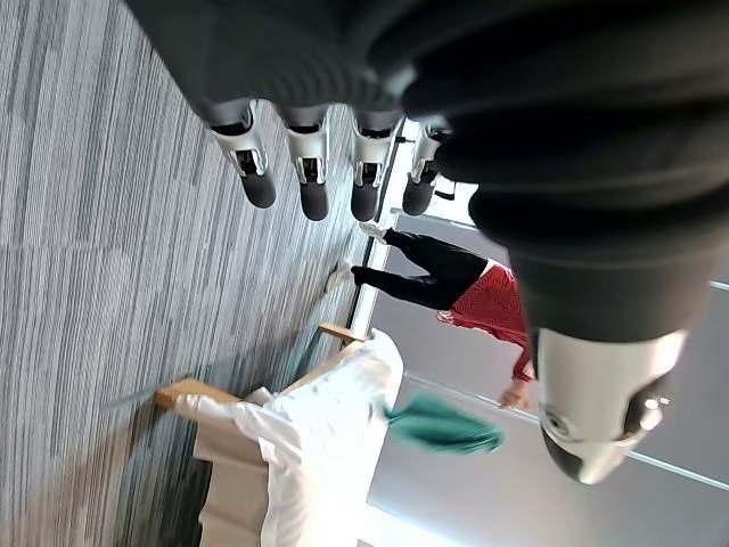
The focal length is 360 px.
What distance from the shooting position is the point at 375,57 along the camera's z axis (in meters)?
0.063

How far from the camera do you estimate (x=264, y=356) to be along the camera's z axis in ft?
4.519

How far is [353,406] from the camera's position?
1.163m

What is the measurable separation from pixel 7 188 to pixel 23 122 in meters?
0.100

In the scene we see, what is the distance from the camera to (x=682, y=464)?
6.439 ft

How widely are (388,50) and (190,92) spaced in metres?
0.055

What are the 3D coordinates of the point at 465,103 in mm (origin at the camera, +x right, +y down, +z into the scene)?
(16, -32, 61)

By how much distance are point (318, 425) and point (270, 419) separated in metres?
0.133

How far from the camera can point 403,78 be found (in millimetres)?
65

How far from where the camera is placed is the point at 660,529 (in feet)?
6.482

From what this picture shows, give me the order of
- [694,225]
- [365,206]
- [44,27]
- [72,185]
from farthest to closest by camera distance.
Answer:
[72,185] > [44,27] > [365,206] > [694,225]

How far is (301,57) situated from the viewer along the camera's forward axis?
69 millimetres

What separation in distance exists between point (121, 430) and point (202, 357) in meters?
0.260

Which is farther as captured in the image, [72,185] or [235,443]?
[235,443]

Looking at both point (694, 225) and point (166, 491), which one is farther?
point (166, 491)

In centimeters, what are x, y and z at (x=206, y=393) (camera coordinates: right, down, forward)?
(-46.2, 27.8, 99.7)

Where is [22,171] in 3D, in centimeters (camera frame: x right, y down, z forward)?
(-53.0, -18.6, 53.6)

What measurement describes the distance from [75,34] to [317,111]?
70.7 cm

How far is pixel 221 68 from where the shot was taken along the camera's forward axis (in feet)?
0.255

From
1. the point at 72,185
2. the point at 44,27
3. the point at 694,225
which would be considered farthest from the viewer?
the point at 72,185

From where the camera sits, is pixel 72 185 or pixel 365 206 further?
pixel 72 185

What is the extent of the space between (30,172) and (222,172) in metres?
0.428

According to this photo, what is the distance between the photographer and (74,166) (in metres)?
0.603
